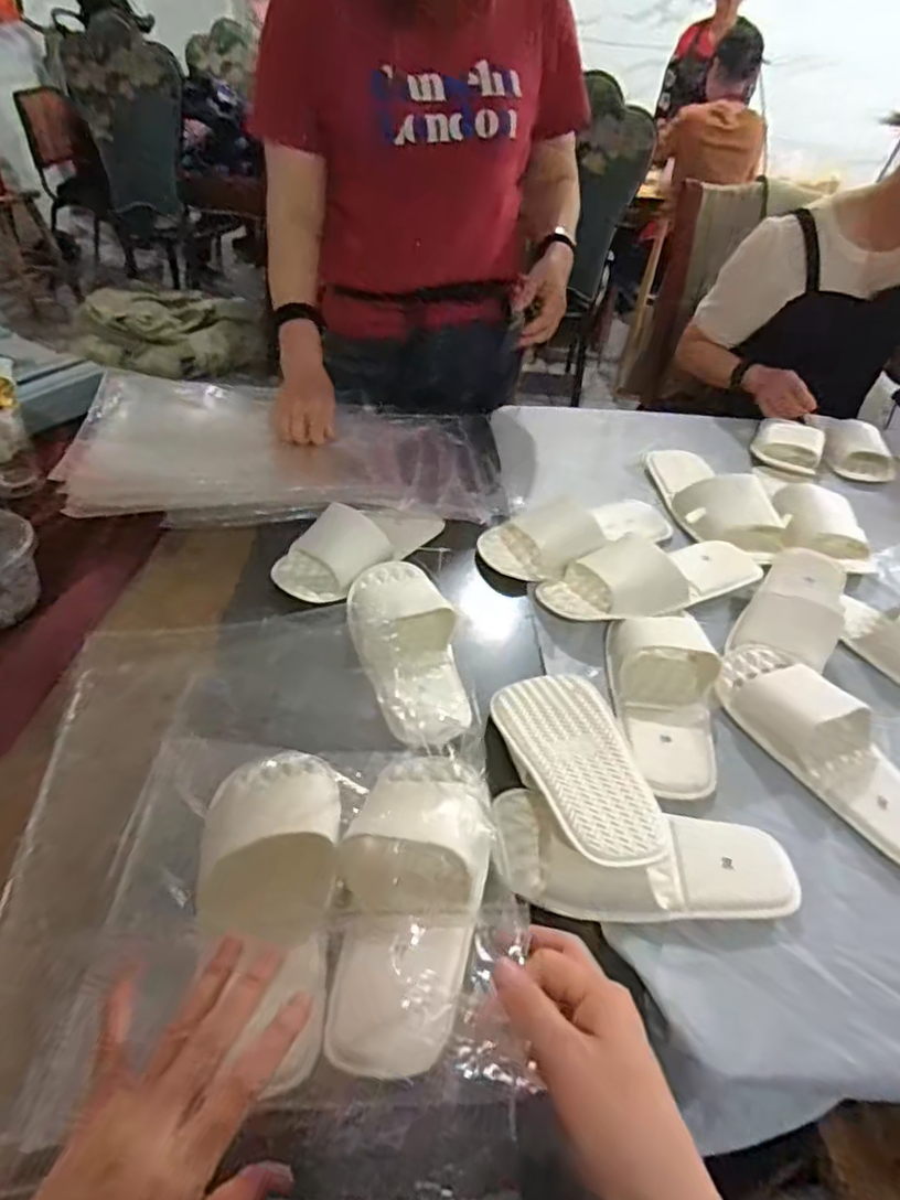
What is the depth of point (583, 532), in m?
0.802
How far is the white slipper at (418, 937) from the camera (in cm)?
45.0
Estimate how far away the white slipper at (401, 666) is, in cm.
65.8
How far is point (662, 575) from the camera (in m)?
0.729
